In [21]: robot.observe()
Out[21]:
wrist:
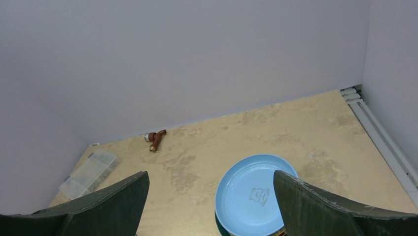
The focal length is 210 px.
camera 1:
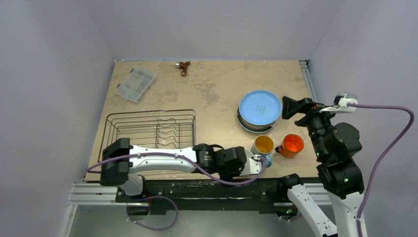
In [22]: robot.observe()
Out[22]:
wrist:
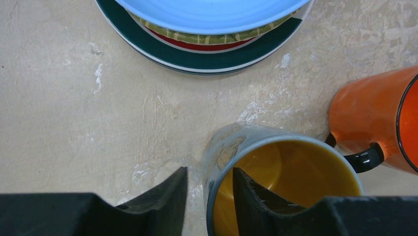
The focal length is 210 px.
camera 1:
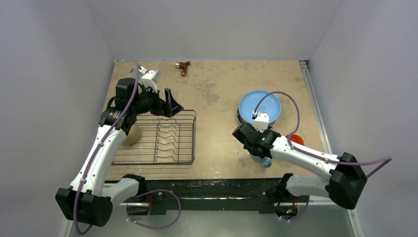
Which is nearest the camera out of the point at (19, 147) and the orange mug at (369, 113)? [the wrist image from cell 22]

the orange mug at (369, 113)

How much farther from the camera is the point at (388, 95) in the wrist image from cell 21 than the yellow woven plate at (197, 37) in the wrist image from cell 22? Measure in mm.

405 mm

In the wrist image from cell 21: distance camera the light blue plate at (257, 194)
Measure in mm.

488 mm

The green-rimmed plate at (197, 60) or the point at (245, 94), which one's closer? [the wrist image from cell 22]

the green-rimmed plate at (197, 60)

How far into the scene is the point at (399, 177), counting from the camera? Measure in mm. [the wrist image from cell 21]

474 mm

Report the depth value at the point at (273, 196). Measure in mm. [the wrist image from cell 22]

88 mm

